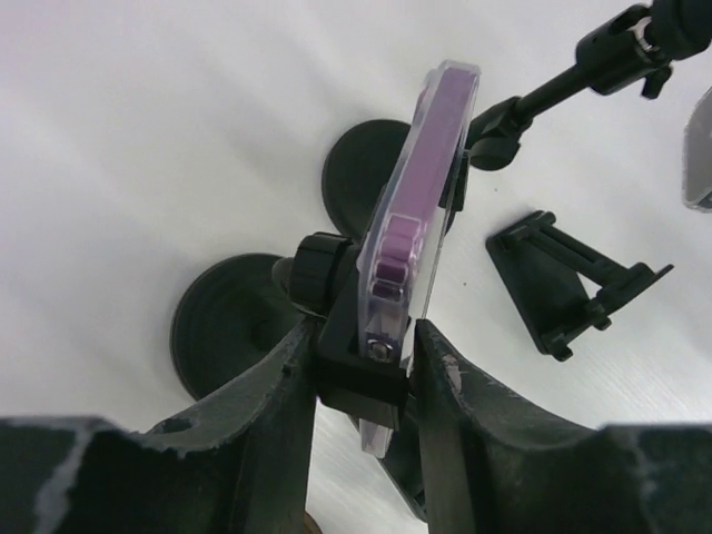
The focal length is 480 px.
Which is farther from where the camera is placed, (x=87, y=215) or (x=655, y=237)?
(x=655, y=237)

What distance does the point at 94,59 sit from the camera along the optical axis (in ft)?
1.07

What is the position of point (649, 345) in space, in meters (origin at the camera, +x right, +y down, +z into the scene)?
(0.283, 0.076, 0.453)

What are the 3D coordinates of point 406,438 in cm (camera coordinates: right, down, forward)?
(3.7, 12.5, 34.8)

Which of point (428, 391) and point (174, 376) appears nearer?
point (428, 391)

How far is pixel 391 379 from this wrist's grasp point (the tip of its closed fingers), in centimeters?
3.2

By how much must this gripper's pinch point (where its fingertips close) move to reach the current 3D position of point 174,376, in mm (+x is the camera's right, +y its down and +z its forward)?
(-119, 51, 162)

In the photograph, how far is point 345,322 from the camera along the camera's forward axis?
12.9 centimetres

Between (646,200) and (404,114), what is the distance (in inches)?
10.91

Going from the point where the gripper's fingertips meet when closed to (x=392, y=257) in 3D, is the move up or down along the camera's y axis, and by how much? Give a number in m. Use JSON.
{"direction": "up", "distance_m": 0.021}

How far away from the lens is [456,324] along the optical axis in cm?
38.6

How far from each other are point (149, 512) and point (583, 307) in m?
0.42

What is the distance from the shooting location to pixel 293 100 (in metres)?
0.37

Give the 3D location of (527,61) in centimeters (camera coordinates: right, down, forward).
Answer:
(16.6, -19.8, 45.8)

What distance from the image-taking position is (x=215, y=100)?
0.35m

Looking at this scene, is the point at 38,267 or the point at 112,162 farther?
the point at 112,162

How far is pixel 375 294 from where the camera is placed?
0.11 metres

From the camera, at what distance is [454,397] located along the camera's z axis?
0.281ft

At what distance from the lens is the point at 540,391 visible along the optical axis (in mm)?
402

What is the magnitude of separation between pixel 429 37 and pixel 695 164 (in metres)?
0.26

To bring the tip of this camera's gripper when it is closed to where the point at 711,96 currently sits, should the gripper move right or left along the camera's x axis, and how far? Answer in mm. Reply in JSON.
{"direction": "right", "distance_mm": 179}

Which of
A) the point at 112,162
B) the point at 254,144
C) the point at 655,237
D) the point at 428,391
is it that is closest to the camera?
the point at 428,391

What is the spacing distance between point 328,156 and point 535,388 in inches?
10.11

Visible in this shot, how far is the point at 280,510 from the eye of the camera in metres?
0.09

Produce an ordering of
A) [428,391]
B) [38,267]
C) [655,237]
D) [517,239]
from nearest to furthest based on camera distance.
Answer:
[428,391], [38,267], [517,239], [655,237]

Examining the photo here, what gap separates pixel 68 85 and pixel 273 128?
0.13 m

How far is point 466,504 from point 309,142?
1.081 ft
